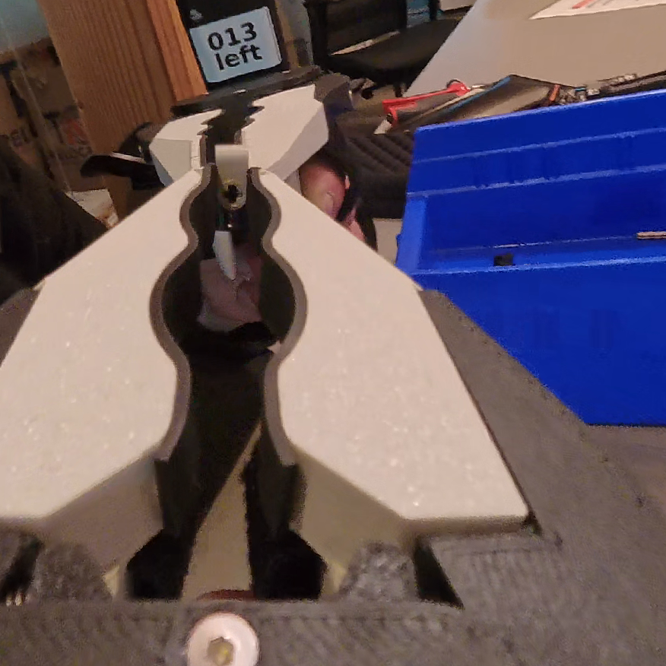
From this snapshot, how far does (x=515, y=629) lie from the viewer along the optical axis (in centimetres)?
6.3

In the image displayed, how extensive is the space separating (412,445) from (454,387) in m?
0.012

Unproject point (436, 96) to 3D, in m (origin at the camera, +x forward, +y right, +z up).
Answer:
(0.836, 0.140, 0.333)

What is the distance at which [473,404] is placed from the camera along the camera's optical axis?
83 mm

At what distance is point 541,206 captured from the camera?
1.552 feet

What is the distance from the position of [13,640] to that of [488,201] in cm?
46.7

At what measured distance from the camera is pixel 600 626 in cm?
6.5

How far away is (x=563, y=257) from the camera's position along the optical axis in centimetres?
46.8

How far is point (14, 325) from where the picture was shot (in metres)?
0.081

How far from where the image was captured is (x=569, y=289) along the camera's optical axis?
11.35 inches

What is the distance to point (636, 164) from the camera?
44.5 cm

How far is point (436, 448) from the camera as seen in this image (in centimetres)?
7.7

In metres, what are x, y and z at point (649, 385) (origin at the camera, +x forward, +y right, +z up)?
(0.322, 0.143, -0.018)

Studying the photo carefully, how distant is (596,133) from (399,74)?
6.457ft

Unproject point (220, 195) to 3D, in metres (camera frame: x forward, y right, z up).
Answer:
(0.137, -0.027, 0.033)
